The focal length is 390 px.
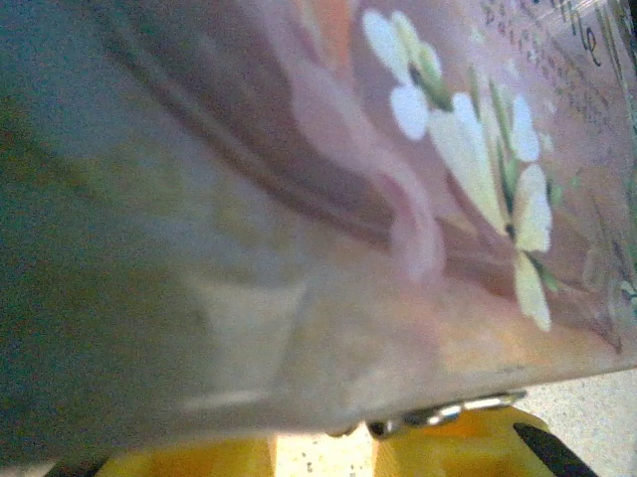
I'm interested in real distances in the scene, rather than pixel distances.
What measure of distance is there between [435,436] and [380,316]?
0.084 ft

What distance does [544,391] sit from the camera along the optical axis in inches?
10.00

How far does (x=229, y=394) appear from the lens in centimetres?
4.2

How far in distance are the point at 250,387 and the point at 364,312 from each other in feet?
0.056

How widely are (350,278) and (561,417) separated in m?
0.295

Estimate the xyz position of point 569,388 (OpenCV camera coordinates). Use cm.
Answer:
(18.4, 11.0, 28.1)

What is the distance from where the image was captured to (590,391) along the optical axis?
1.008 ft

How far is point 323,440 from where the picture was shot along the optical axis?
0.439 feet

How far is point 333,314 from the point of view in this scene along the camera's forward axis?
0.049 meters

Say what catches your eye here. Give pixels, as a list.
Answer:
- padlock (448, 409)

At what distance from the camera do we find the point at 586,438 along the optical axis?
11.38 inches

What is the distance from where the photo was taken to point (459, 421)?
0.066m

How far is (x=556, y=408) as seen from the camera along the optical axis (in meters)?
0.261

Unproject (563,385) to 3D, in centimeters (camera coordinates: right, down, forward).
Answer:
(17.6, 10.5, 27.4)

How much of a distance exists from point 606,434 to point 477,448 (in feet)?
1.185
